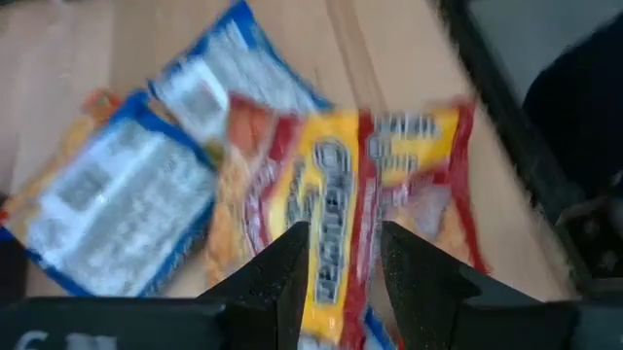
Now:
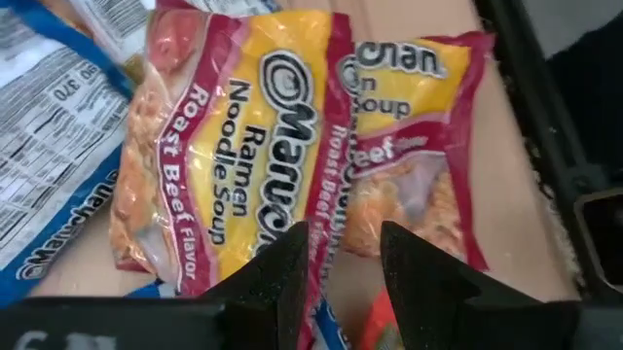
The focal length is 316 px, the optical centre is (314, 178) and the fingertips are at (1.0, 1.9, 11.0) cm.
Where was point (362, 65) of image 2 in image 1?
[381, 132]
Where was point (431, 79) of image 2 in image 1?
[432, 134]
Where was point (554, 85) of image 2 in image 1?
[532, 122]
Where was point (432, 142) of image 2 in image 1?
[438, 179]
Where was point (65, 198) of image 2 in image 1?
[172, 245]
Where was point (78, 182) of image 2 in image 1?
[180, 232]
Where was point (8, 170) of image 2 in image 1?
[138, 227]
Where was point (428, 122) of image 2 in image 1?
[433, 166]
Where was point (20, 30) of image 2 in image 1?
[138, 129]
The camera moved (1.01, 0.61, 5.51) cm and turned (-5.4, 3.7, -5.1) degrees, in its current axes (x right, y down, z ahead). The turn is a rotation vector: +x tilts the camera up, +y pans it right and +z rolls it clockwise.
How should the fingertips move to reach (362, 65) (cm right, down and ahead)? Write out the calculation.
In image 1: (381, 132)
Lens distortion: small
Without the rotation = (381, 132) rotated by (5.4, -3.7, 5.1) degrees = (366, 107)
Parallax in y = 107 - 65 = 42 px
Pixels from centre = 107 - 178 = -71 px
Depth = (focal length · move down - pixels from centre · move ahead) / parallax = (316 · 0.61 - (-71) · 5.51) / 42 = (192.76 - (-391.21)) / 42 = 583.97 / 42 = 13.9 cm
Right of the camera = (x - centre x) · depth / focal length = (362 - 314) · 13.9 / 316 = 2.1 cm
Down from the camera = (y - centre y) · depth / focal length = (65 - 178) · 13.9 / 316 = -5.0 cm
From the fingertips = (right, down, depth) - fingertips = (2.1, -5.0, 13.9) - (1.0, 1.9, 11.0) = (1.1, -6.9, 2.9) cm
Between the fingers? no
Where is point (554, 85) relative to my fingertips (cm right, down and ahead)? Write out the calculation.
In image 1: (532, 122)
Lens distortion: small
Without the rotation = (532, 122) rotated by (5.4, -3.7, 5.1) degrees = (512, 112)
Parallax in x = 512 - 554 = -42 px
Pixels from centre = 512 - 314 = 198 px
Depth = (focal length · move right - pixels from centre · move ahead) / parallax = (316 · 1.01 - 198 · 5.51) / (-42) = (319.16 - 1090.98) / (-42) = -771.82 / (-42) = 18.4 cm
Right of the camera ≈ 14.2 cm
Down from the camera ≈ -5.5 cm
From the fingertips = (right, down, depth) - fingertips = (14.2, -5.5, 18.4) - (1.0, 1.9, 11.0) = (13.2, -7.4, 7.4) cm
Between the fingers? no
